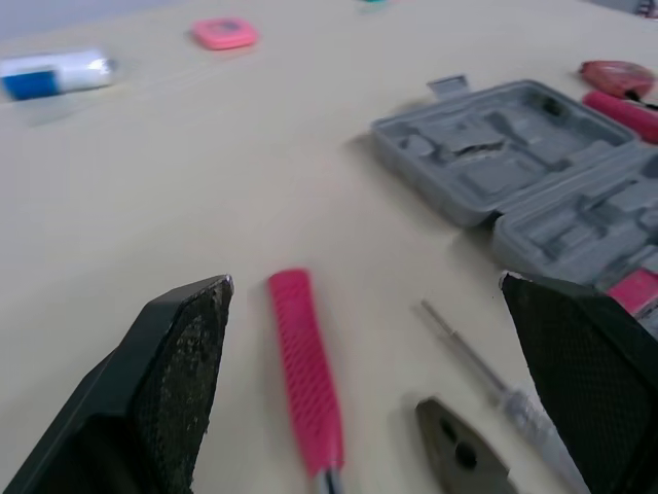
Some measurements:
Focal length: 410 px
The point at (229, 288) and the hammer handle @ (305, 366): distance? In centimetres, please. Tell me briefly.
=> Around 9.5 cm, point to point.
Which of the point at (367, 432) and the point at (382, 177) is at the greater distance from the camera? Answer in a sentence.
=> The more distant is the point at (382, 177).
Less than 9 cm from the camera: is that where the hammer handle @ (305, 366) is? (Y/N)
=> N
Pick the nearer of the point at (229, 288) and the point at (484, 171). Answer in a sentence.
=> That's the point at (229, 288).
